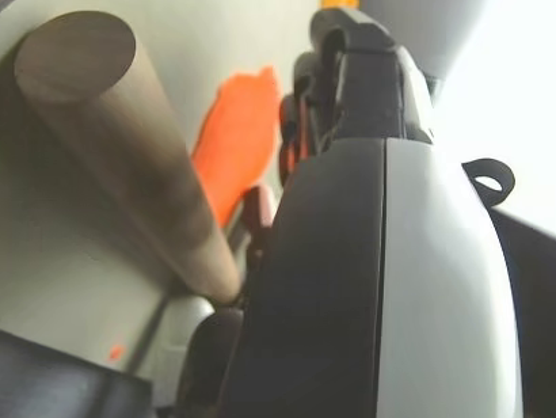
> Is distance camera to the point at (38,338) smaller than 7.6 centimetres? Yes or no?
No.
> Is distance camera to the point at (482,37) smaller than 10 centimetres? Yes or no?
No.
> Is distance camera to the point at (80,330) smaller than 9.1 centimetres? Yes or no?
No.
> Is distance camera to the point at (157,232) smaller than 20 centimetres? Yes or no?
Yes.
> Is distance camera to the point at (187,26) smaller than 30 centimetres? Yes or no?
Yes.
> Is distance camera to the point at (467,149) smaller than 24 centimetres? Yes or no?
No.
